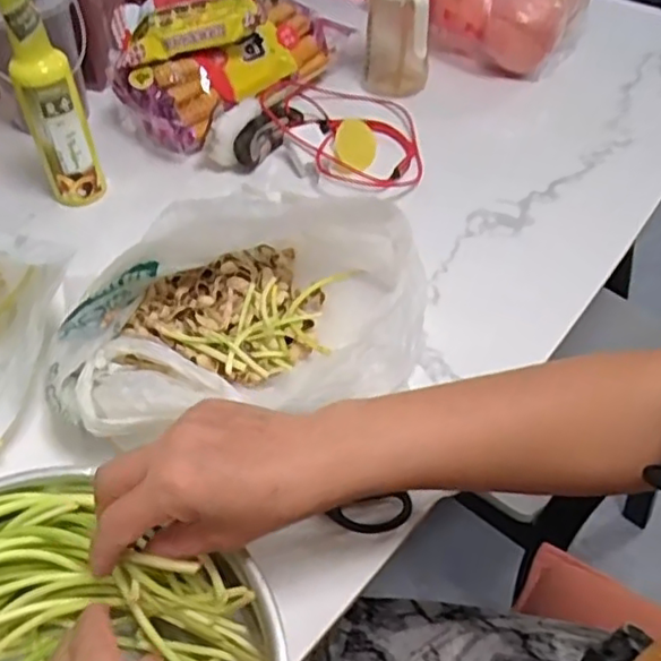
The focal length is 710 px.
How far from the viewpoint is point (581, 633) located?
532mm

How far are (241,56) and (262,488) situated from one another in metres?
0.60

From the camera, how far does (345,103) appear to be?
0.83m

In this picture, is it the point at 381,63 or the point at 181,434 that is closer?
the point at 181,434

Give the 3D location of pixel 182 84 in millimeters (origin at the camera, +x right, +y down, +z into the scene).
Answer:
(-155, -257, 754)

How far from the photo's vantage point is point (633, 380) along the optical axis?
0.36m

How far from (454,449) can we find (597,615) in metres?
0.43

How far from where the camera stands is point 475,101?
84.6 cm

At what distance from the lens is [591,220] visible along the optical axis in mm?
689

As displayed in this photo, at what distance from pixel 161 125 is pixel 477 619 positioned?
1.823 ft

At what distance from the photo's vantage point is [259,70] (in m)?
0.80

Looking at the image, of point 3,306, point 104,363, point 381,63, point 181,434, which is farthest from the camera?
point 381,63

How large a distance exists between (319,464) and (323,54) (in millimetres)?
637

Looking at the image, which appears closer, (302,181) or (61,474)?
(61,474)

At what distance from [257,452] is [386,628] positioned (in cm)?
32.4

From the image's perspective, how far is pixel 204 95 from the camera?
0.75m

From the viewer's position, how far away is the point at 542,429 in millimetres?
362

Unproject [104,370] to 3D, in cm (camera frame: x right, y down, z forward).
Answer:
(-16.2, 2.9, 50.7)

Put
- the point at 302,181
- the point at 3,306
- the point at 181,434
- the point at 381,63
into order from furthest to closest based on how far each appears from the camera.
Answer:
the point at 381,63, the point at 302,181, the point at 3,306, the point at 181,434

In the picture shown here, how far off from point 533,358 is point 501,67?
39.3 cm

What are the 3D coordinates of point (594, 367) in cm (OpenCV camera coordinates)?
(13.8, 2.0, 37.5)

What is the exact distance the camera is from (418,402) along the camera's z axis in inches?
14.87

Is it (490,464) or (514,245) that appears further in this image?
(514,245)
